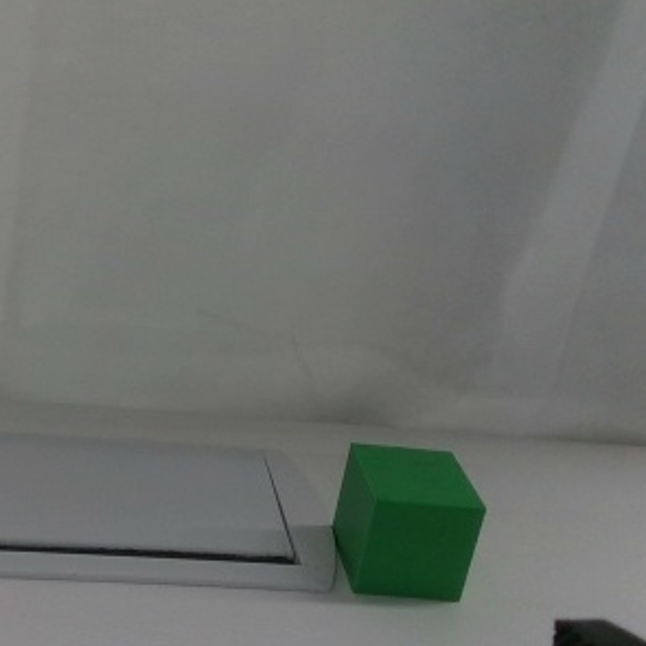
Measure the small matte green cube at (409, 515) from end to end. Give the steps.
Physical span: about 6.5 cm
Opposite edges: (402, 594), (415, 450)
Span in pixels = sqrt((415 - 402)^2 + (594 - 450)^2) = 145 px
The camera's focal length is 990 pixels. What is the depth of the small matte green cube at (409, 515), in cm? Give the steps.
Depth = focal length * physical span / span in pixels = 990 * 6.5 / 145 = 44.4 cm
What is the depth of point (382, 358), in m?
0.588
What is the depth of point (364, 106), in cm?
52.0
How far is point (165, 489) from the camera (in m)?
0.493
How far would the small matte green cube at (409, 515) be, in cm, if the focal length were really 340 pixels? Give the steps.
Depth = focal length * physical span / span in pixels = 340 * 6.5 / 145 = 15.2 cm
